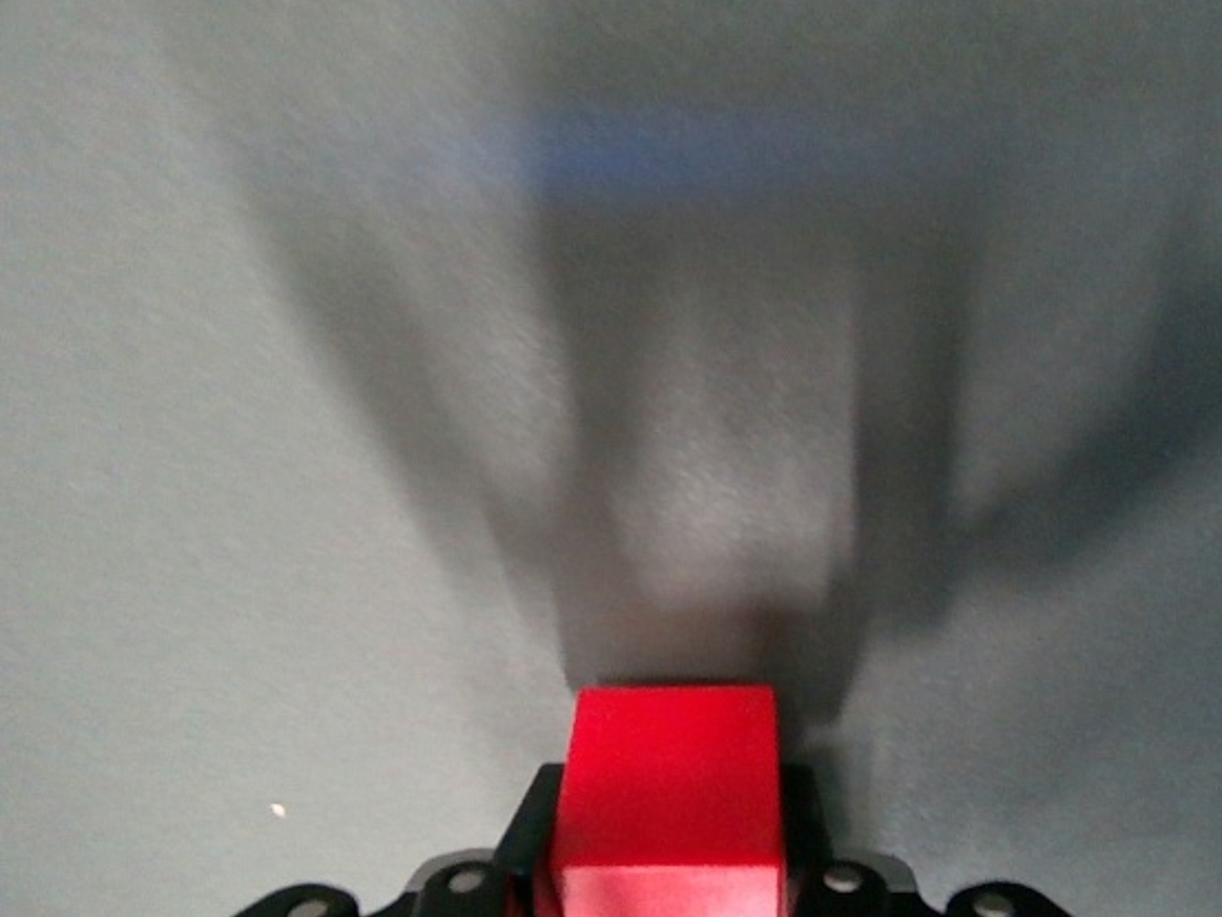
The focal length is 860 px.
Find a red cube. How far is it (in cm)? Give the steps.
Pixel: (667, 847)
Endpoints: (556, 831), (779, 827)
Size in the image = sqrt((779 - 556)^2 + (831 - 827)^2) = 223 px
Real size: about 3.3 cm
Distance from the camera = focal length * real size / size in the image = 860 * 3.3 / 223 = 12.7 cm
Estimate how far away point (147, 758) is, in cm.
17.5
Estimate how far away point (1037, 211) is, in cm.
10.3
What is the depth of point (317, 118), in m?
0.098
